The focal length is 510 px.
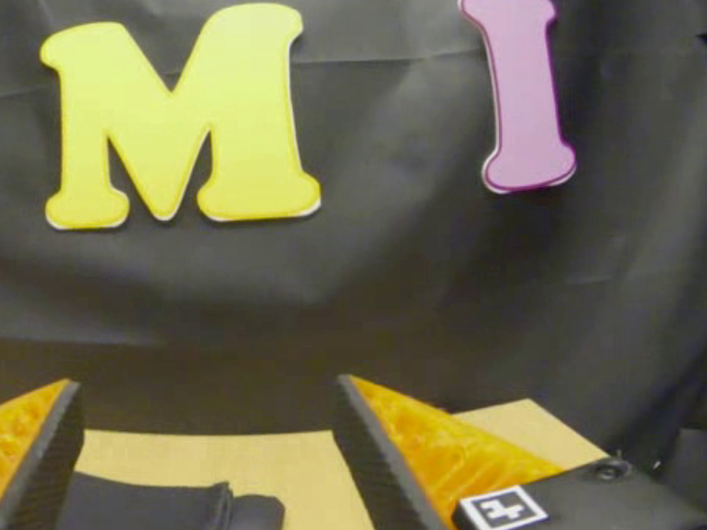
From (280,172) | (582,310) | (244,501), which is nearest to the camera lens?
(244,501)

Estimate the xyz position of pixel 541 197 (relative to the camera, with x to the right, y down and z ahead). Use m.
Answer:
(0.284, -0.098, 0.708)

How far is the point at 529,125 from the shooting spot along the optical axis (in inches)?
26.49

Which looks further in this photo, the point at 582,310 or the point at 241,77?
the point at 582,310

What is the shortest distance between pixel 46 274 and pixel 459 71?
2.195 feet

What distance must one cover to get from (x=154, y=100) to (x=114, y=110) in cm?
5.7

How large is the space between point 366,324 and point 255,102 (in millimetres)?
378

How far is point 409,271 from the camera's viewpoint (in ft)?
2.285

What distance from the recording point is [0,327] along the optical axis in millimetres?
620

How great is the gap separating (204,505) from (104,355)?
11.98 inches

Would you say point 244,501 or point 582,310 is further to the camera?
point 582,310

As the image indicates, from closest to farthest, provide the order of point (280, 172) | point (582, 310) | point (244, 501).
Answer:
point (244, 501) → point (280, 172) → point (582, 310)

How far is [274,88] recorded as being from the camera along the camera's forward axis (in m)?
0.618

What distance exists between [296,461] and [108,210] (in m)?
0.499

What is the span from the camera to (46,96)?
1.854ft

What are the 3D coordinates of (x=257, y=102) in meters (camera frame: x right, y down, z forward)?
(-0.120, -0.241, 0.617)

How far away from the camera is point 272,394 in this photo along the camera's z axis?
0.751 meters

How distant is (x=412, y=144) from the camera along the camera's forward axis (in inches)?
25.94

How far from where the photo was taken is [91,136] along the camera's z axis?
1.914ft

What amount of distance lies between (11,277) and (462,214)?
2.144ft

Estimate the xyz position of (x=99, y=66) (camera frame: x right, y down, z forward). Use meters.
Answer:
(-0.336, -0.304, 0.566)

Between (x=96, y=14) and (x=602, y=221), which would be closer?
(x=96, y=14)

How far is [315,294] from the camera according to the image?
67.9 cm
